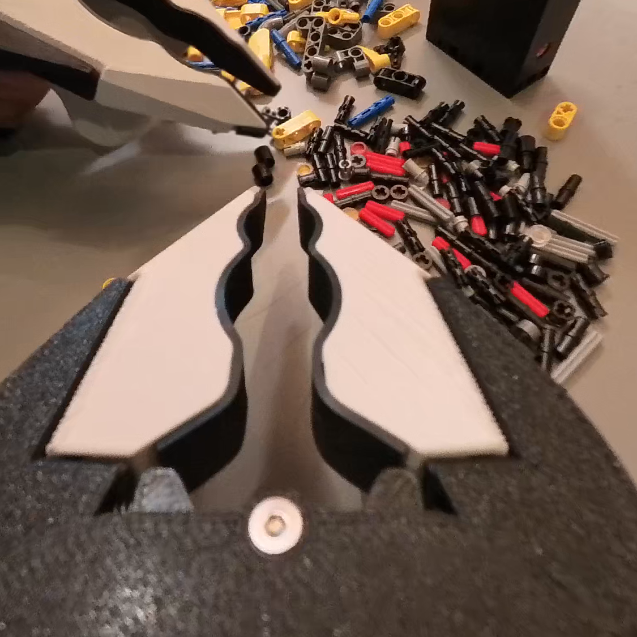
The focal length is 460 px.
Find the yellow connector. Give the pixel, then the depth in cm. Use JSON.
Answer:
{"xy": [294, 129], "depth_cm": 19.3}

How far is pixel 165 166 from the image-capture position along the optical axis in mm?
201

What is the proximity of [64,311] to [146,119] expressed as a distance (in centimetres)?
8.5

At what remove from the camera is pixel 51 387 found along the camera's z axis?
0.239 feet

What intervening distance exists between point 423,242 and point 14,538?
0.508 ft

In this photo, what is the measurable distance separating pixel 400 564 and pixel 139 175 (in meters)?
0.20

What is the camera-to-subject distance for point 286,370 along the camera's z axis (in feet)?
0.55

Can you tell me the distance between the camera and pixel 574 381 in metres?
0.16

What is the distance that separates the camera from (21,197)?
0.20m

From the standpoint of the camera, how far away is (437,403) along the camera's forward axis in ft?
0.25

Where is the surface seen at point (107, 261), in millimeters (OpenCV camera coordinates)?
(-91, -26, 187)

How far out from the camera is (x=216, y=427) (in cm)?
7.2

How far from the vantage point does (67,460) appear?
0.07 metres

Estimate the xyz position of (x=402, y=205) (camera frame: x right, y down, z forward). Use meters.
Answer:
(0.033, -0.047, 0.181)
